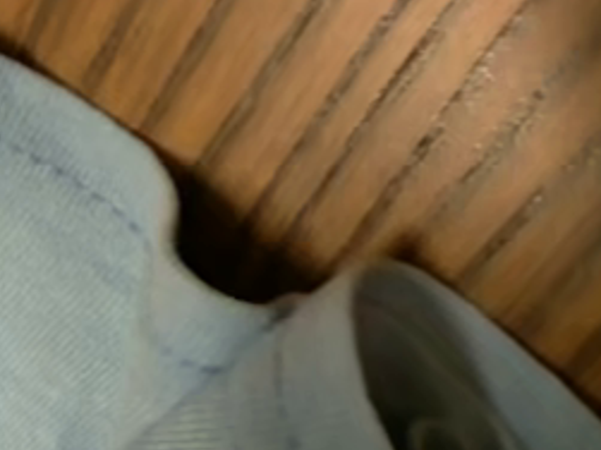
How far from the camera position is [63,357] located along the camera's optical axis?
0.107m

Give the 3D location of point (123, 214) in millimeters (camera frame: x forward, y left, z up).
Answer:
(97, 22, 1)

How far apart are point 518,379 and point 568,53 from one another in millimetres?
34

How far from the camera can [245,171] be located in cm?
9.0

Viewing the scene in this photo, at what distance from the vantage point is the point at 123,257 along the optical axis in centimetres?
9.9

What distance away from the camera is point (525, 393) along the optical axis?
3.25 inches

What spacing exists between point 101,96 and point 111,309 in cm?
2.7

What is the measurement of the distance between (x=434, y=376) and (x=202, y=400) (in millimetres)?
29

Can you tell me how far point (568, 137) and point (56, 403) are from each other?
0.253ft

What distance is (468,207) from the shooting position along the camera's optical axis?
0.082 metres

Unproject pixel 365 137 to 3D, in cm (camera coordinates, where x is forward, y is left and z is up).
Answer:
(8.4, -0.7, 0.9)

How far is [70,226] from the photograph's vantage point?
101 mm

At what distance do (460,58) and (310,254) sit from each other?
27 mm

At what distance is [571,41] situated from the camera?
0.074 m

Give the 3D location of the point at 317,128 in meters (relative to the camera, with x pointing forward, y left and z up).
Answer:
(0.086, -0.002, 0.010)

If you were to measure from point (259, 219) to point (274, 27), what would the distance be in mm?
21

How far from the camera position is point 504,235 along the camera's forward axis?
8.1 cm

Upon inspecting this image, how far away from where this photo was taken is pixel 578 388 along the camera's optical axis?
0.082 meters
